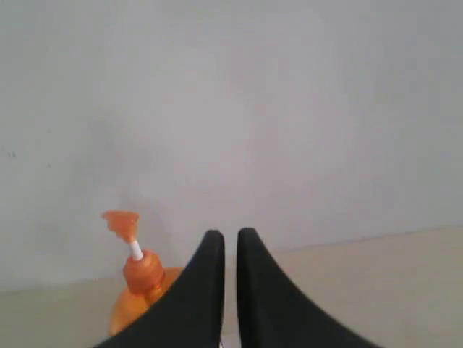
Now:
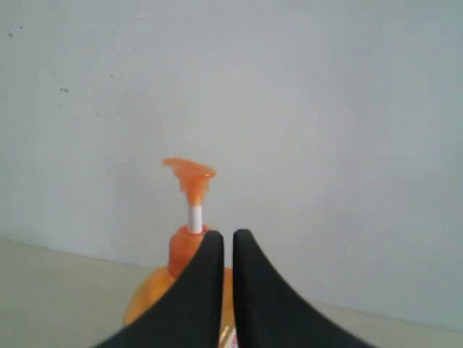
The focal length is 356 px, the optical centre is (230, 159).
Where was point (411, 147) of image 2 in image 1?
[302, 119]
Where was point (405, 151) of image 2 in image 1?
[299, 123]
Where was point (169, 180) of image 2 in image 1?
[125, 206]
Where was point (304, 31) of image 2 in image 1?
[188, 53]
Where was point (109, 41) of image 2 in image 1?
[28, 108]
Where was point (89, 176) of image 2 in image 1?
[56, 225]
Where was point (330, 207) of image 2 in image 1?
[260, 184]
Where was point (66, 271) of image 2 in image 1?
[68, 308]
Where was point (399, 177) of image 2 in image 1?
[302, 144]
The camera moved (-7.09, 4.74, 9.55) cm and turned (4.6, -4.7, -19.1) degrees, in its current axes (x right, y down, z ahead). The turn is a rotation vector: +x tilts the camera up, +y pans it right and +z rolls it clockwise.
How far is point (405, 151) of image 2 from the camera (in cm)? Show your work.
Same point in image 1: (299, 123)
Lens distortion: small
With the camera's turn undone = (299, 123) rotated by (-4.6, 4.7, 19.1) degrees = (333, 181)
Shift in x = 333 - 405 = -72 px
Pixels from centre = 333 - 230 = 103 px
Depth = (focal length * move right - pixels from centre * move ahead) / shift = (356 * (-7.09) - 103 * 9.55) / (-72) = (-2524.04 - 983.65) / (-72) = -3507.69 / (-72) = 48.7 cm
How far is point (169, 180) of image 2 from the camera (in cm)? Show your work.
Same point in image 1: (125, 206)
Lens distortion: small
With the camera's turn undone = (125, 206) rotated by (-4.6, 4.7, 19.1) degrees = (141, 202)
Shift in x = 141 - 169 = -28 px
Pixels from centre = 141 - 230 = -89 px
Depth = (focal length * move right - pixels from centre * move ahead) / shift = (356 * (-7.09) - (-89) * 9.55) / (-28) = (-2524.04 - (-849.95)) / (-28) = -1674.09 / (-28) = 59.8 cm
